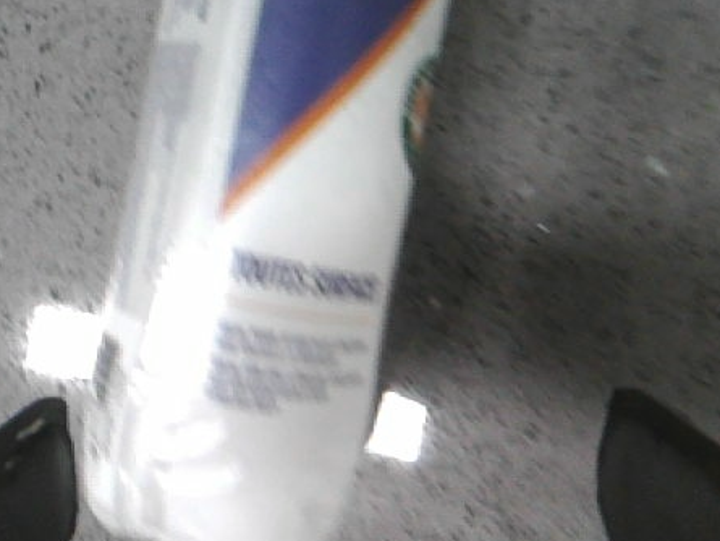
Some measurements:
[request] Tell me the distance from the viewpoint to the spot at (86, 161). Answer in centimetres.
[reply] Its depth is about 26.1 cm.
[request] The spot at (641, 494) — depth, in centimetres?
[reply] Close to 10.5 cm.
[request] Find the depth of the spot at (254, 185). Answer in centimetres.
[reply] Approximately 16.9 cm.
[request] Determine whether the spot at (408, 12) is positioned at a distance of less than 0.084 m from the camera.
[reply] no
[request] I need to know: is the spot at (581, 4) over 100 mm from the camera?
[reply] yes
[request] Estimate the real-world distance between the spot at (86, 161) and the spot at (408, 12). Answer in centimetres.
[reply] Around 13.3 cm.
